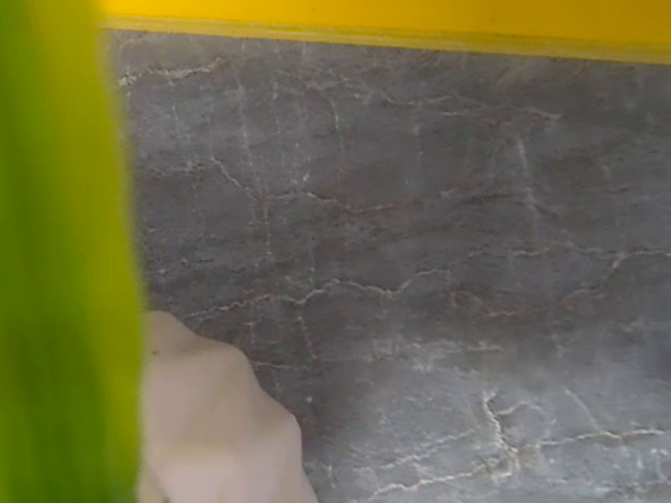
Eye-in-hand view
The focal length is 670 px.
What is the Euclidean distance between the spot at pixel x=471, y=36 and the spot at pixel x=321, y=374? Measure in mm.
I'd say 96 millimeters.
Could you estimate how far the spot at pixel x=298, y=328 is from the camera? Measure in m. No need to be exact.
I'd say 0.20 meters.
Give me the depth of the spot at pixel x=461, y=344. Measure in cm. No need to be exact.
Close to 20 centimeters.
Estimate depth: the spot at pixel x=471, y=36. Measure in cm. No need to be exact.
Roughly 19 centimeters.
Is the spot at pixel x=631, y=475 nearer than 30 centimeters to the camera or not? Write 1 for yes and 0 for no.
1
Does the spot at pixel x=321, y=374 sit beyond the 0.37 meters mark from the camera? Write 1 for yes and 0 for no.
0
